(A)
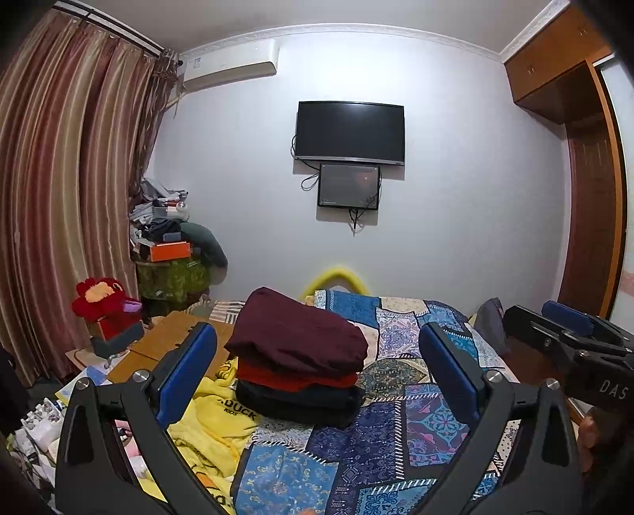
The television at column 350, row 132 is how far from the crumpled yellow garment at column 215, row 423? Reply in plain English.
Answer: Roughly 1.61 metres in a straight line.
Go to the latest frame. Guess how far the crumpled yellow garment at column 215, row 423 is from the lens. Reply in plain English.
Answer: It's roughly 0.37 metres from the lens.
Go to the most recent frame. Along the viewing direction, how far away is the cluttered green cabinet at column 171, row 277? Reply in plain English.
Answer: That's 1.36 metres.
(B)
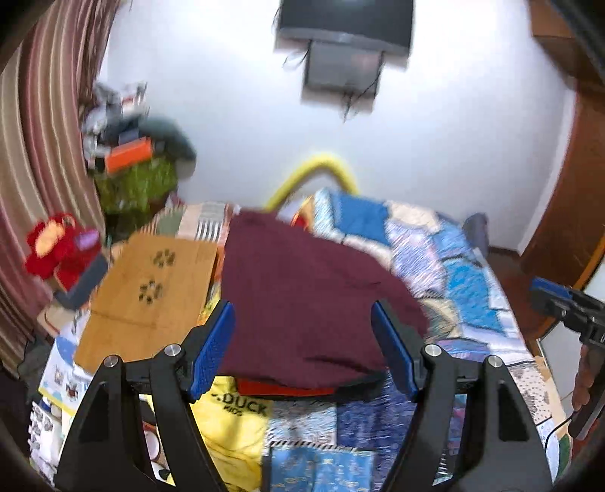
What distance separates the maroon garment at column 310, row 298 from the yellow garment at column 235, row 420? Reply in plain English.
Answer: I'd say 0.24 metres.
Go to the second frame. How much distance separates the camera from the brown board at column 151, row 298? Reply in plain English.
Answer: Roughly 0.51 metres.
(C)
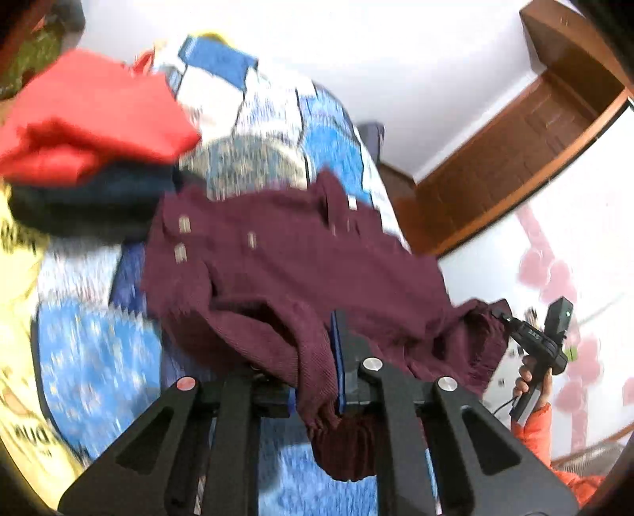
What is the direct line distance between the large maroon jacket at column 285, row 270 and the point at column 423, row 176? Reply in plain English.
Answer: About 2.27 metres.
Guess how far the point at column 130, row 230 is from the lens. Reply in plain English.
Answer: The depth is 0.23 metres.
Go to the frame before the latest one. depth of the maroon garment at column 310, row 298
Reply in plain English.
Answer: Roughly 0.27 metres.
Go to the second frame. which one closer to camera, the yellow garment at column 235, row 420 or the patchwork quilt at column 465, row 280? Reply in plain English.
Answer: The yellow garment is closest.
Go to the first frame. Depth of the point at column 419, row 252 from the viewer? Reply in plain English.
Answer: Roughly 1.58 metres.
